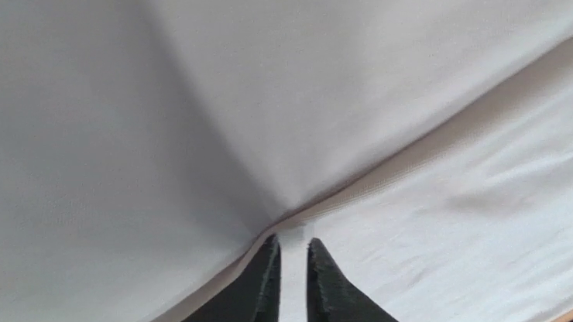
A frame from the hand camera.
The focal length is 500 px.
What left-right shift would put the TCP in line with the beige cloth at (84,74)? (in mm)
Left 38 mm

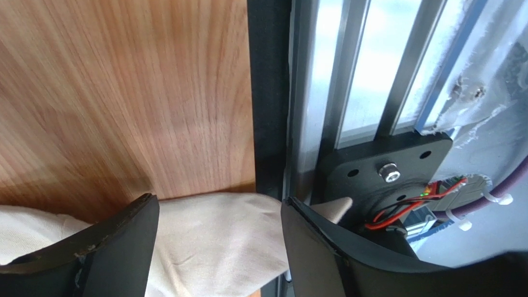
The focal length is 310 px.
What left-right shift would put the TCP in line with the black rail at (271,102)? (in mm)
Right 24 mm

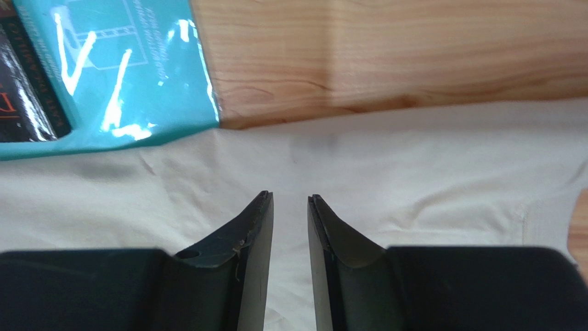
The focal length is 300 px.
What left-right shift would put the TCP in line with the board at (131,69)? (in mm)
Left 93 mm

